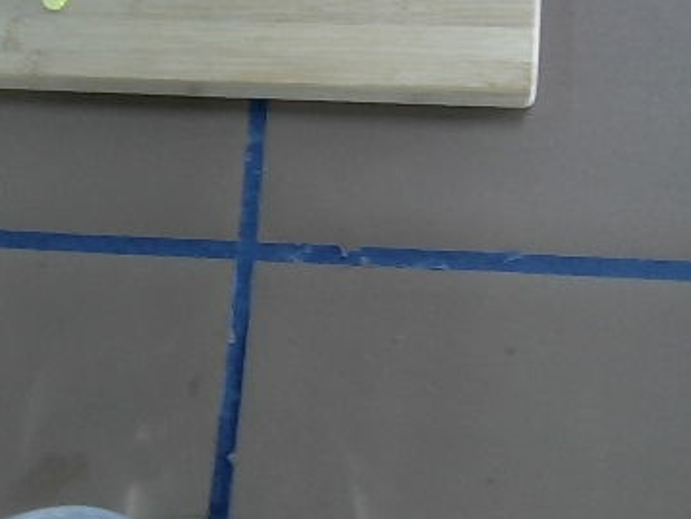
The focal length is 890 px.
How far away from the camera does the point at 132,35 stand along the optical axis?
18.78 inches

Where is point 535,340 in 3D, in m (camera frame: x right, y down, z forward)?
(0.091, 0.039, 0.428)

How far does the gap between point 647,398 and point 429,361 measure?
10.2 centimetres

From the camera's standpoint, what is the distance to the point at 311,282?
0.45m

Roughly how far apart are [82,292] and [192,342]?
0.215 ft

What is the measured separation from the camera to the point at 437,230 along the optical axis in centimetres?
44.8

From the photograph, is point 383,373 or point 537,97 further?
point 537,97

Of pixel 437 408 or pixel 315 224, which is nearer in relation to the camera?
pixel 437 408

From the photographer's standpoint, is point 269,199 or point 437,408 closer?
point 437,408

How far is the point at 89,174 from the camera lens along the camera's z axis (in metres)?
0.48

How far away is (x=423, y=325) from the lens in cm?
43.6

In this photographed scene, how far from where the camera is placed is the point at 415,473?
1.370ft

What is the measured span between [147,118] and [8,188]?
8.4 cm

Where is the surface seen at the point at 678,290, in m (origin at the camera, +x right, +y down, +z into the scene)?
(0.159, 0.015, 0.427)

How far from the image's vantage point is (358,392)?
16.97 inches

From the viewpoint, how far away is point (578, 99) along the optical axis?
45.8 cm

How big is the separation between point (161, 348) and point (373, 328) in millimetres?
108

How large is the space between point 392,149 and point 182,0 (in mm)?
139

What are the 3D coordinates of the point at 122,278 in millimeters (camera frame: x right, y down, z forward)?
(-115, 10, 460)

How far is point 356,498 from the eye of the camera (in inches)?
16.44

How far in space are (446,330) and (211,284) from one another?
121 millimetres
